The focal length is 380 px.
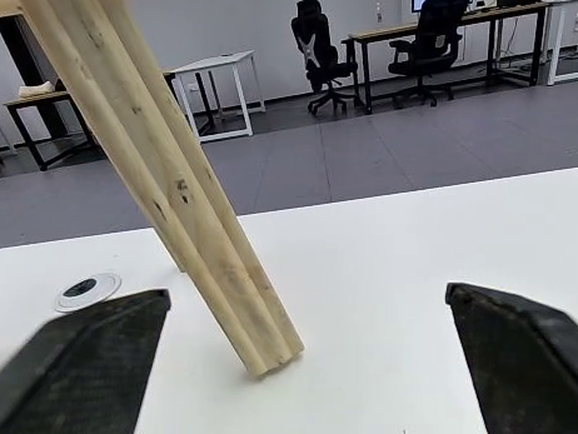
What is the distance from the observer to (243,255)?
0.200 meters

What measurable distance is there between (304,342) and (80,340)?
0.175 m

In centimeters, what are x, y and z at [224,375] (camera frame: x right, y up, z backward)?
(-3.8, -9.4, -21.9)

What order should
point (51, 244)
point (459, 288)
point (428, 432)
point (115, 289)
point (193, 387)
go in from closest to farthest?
point (459, 288) → point (428, 432) → point (193, 387) → point (115, 289) → point (51, 244)

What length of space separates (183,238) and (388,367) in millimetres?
127

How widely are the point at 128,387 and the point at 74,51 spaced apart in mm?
143

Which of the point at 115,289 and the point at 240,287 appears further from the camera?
the point at 115,289

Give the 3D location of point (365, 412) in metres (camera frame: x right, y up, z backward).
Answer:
(0.038, -0.097, -0.176)

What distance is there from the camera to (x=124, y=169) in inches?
6.88

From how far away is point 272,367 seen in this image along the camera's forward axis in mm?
211

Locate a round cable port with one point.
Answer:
[86,287]

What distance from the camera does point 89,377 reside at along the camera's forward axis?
0.216ft

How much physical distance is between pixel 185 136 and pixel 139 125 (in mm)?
19

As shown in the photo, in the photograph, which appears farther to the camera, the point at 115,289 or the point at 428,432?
the point at 115,289

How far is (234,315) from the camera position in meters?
0.201

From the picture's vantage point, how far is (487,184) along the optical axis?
35.8cm

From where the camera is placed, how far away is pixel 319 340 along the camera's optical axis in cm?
22.3

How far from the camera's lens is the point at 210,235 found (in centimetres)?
18.9
